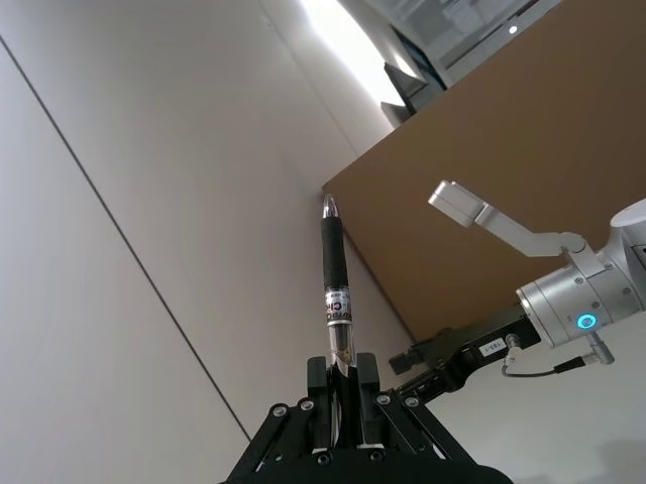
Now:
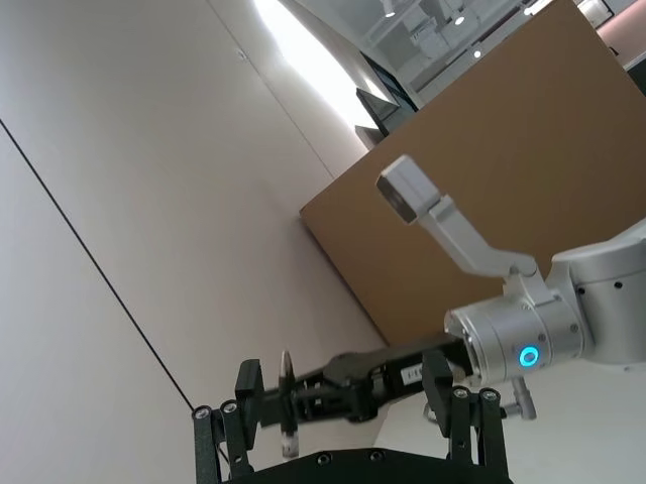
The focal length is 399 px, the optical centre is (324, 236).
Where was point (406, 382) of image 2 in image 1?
moved
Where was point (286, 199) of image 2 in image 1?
[309, 174]
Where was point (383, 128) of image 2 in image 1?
[409, 105]
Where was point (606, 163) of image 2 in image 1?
out of view
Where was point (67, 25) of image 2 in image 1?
out of view
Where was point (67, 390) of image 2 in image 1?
[95, 351]
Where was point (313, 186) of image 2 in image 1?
[336, 162]
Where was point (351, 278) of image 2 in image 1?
[371, 257]
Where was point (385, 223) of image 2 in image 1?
[408, 203]
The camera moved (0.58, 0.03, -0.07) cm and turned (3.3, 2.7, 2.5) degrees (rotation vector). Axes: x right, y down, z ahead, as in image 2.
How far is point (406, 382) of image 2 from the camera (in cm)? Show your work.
Same point in image 1: it moved, so can't triangulate
Depth ≈ 25.8 cm
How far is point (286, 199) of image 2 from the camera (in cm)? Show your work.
Same point in image 1: (309, 174)
Lens distortion: small
Without the rotation = (309, 174) rotated by (-3.3, -2.7, -2.5) degrees = (288, 198)
Shift in x = 288 - 286 = 2 px, too small to triangulate
Depth ≈ 108.9 cm
